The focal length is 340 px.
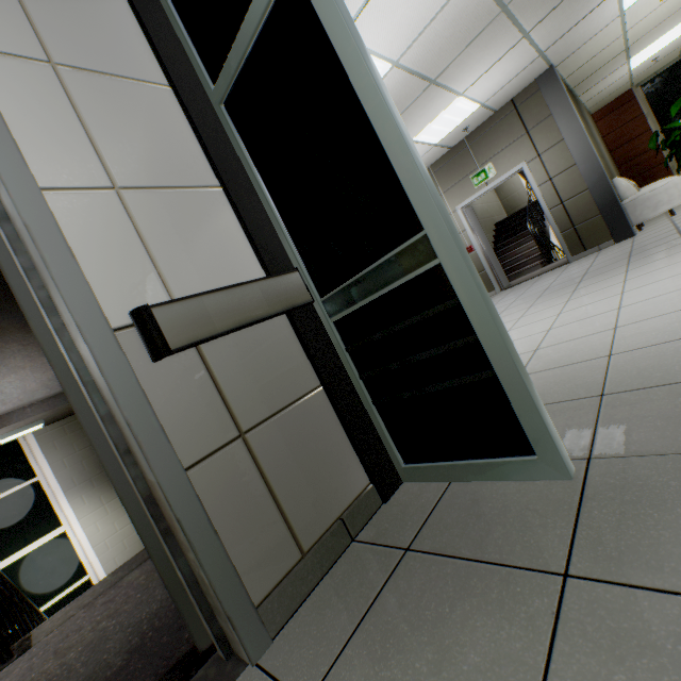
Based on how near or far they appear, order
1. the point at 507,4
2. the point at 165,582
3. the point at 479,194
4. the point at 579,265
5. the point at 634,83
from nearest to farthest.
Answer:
the point at 165,582 < the point at 507,4 < the point at 579,265 < the point at 479,194 < the point at 634,83

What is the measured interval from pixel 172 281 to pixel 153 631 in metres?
1.48

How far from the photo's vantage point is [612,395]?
58.8 inches

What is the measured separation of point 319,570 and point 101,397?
98 cm

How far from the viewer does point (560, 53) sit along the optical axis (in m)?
5.64

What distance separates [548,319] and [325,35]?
3.06 metres

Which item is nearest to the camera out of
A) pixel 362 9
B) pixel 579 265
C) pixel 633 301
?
pixel 633 301

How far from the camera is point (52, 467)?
17.9ft

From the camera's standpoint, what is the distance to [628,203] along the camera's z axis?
20.2 feet

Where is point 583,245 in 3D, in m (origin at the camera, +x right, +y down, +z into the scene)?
(4.61, -1.81, 6.46)

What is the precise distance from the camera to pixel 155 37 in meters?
1.52

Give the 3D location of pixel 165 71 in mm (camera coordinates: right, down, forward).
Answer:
(-778, -1194, 1513)

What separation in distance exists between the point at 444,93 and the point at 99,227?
18.5 feet

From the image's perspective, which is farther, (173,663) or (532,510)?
(173,663)

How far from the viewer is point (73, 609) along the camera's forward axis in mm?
2100

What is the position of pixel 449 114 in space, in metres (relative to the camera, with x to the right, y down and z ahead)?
(1.86, -3.86, 5.81)

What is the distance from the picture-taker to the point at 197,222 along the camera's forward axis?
4.60 feet

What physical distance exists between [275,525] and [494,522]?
0.75m

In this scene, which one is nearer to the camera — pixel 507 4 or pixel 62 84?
pixel 62 84

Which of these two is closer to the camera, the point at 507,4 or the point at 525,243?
the point at 507,4

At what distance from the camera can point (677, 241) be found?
12.7 feet

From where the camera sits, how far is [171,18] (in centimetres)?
159

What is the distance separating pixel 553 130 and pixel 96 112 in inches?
294
